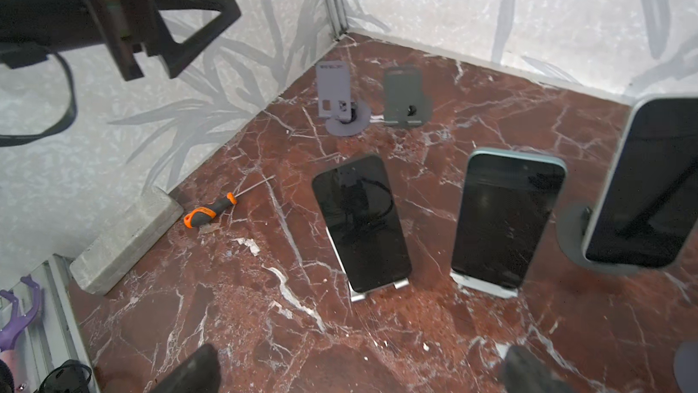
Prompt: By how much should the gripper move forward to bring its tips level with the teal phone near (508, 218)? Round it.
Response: 6 inches along the approach axis.

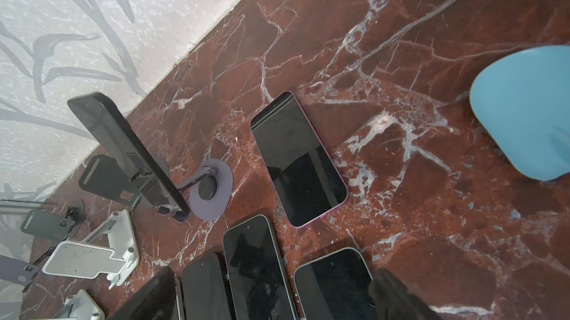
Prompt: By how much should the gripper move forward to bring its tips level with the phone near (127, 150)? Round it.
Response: 5 inches along the approach axis.

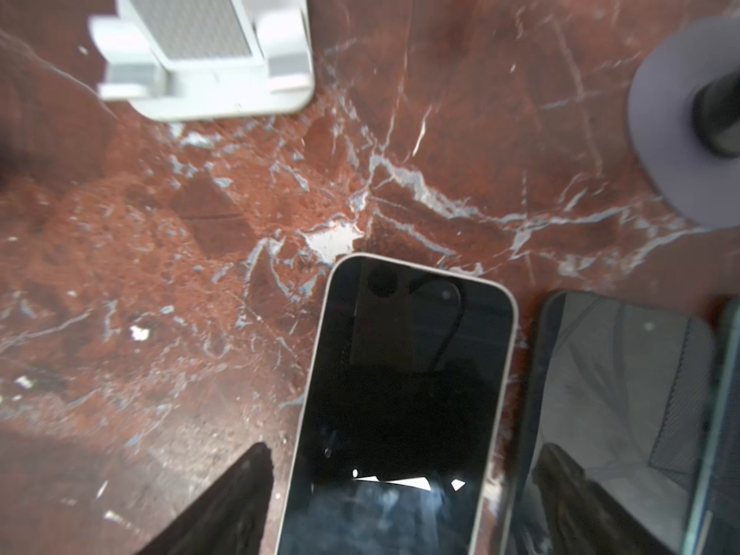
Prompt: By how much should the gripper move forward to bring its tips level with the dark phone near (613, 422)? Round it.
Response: 1 inch along the approach axis.

